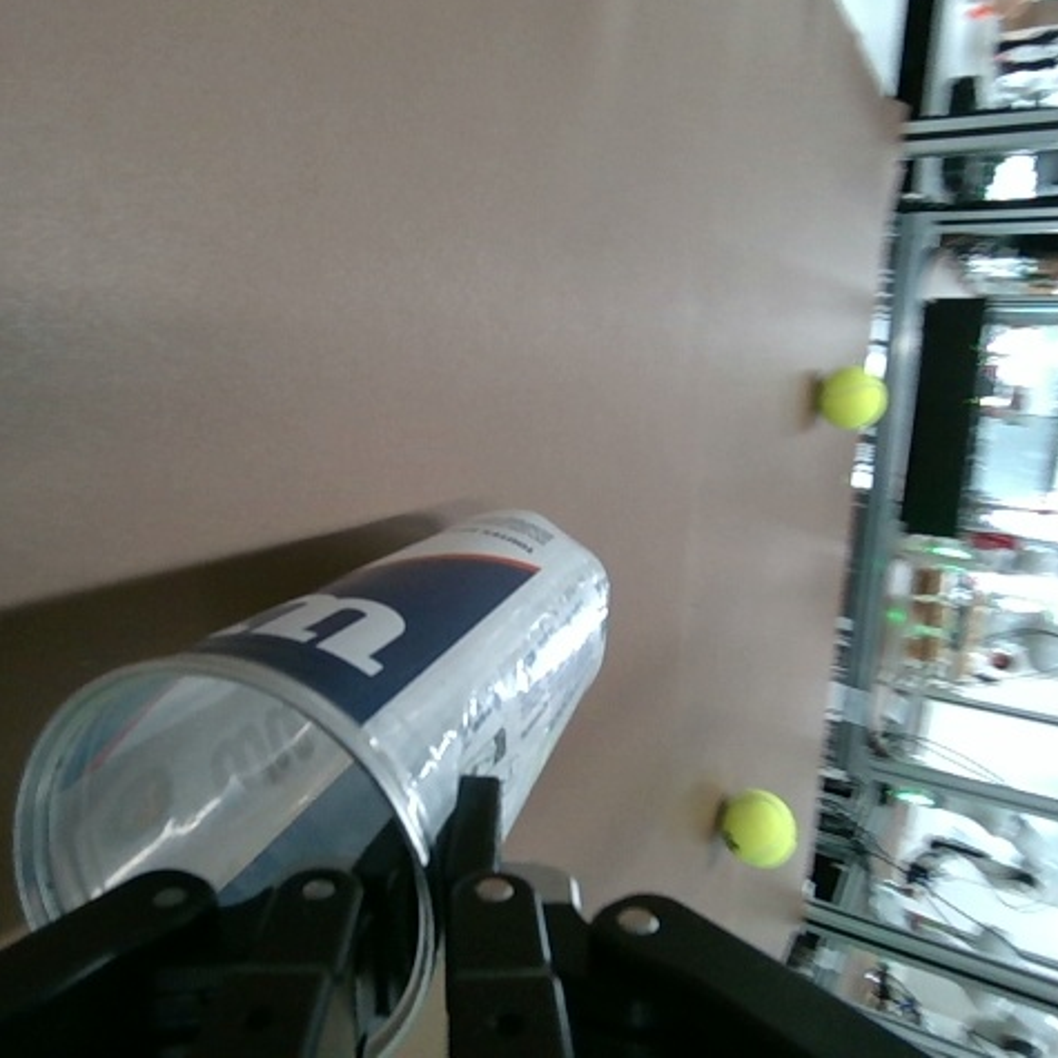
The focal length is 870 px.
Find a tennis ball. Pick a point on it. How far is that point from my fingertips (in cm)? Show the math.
Where the fingertips would meet: at (447, 859), depth ≈ 16.4 cm
Tennis ball: at (753, 825), depth ≈ 77.4 cm
Ahead = object depth - fingertip depth = 77.4 - 16.4 = 61.0 cm
Right of the fingertips ≈ 23.7 cm
Down from the fingertips ≈ 20.1 cm
Straight-line distance = sqrt(ahead^2 + right^2 + down^2) = sqrt(61.0^2 + 23.7^2 + 20.1^2) = 68.5 cm
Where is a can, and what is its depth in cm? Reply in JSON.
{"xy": [239, 762], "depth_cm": 19.5}
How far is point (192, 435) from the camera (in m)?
0.223
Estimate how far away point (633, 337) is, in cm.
47.0
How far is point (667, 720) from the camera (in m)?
0.610
